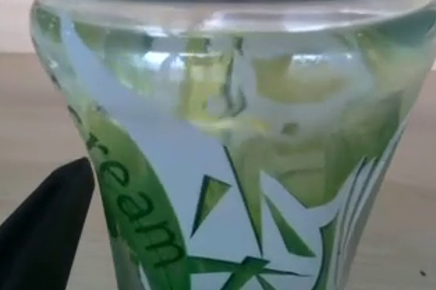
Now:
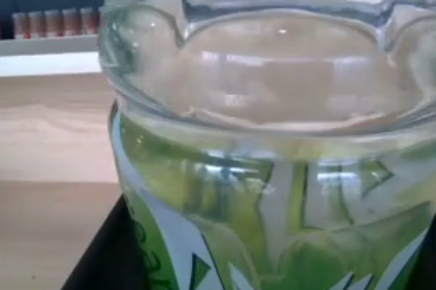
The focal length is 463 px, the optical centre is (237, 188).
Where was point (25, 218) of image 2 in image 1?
out of view
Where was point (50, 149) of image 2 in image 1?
[1, 12]
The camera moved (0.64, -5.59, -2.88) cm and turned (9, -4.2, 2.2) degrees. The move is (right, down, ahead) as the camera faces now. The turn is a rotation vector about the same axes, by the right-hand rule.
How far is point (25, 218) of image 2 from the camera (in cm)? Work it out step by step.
Same point in image 1: out of view, so can't triangulate
Depth by eye ≈ 54.2 cm
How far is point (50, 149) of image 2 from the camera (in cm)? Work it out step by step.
Same point in image 1: (1, 12)
Lens distortion: small
Corrected for the turn = (1, 12) rotated by (-9, 4.2, -2.2) degrees = (47, 103)
Disparity in y = 103 - 149 = -46 px
Pixels from centre = 103 - 188 = -85 px
Depth = (focal length · move down - pixels from centre · move ahead) / disparity = (463 · (-5.59) - (-85) · (-2.88)) / (-46) = (-2588.17 - 244.8) / (-46) = -2832.97 / (-46) = 61.6 cm
